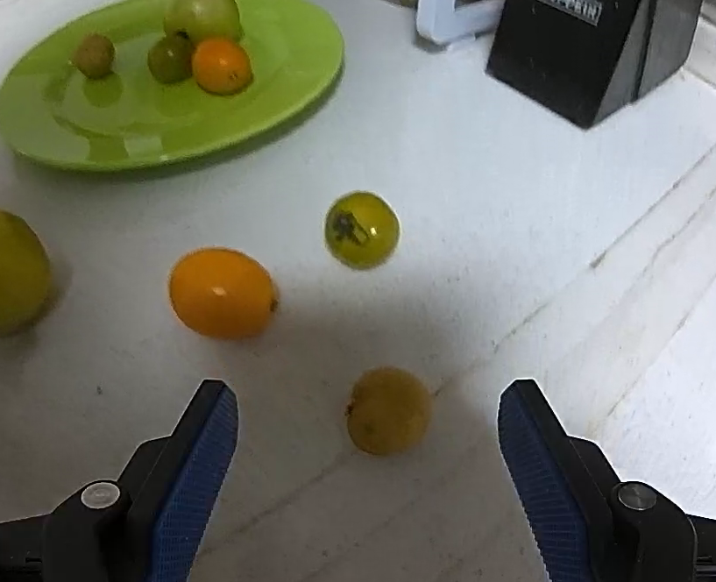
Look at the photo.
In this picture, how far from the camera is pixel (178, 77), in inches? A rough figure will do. That's 11in.
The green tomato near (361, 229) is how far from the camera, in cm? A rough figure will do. Its depth is about 20cm.
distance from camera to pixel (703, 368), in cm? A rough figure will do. 19cm.
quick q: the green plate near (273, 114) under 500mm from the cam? Yes.
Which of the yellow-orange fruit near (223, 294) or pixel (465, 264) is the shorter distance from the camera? Should be the yellow-orange fruit near (223, 294).
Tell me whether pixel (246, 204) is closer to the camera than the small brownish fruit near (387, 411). No.
